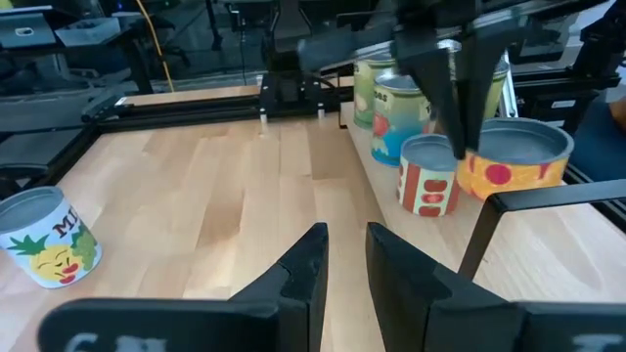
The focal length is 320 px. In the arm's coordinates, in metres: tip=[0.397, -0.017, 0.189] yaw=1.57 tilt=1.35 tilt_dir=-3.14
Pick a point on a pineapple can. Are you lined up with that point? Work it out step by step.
Pineapple can: pixel (44, 238)
Where the gripper would land, going straight down: below the picture
Error right in the picture ~ -0.267 m
Error up in the picture ~ 0.134 m
Picture right, in the arm's axes = (cos(yaw), sin(yaw)) = (cos(1.57), sin(1.57)) = (0.001, 1.000)
Picture up, in the arm's axes = (-sin(yaw), cos(yaw)) = (-1.000, 0.001)
Move = error right * picture right + error up * picture up = -0.267 * (0.001, 1.000) + 0.134 * (-1.000, 0.001) = (-0.134, -0.267) m
New position = tip + move = (0.397, -0.017) + (-0.134, -0.267) = (0.263, -0.284) m
Length of the move = sqrt((-0.134)**2 + (-0.267)**2) = 0.299 m
Lined up (within 0.02 m)? 0.299 >= 0.02, so no
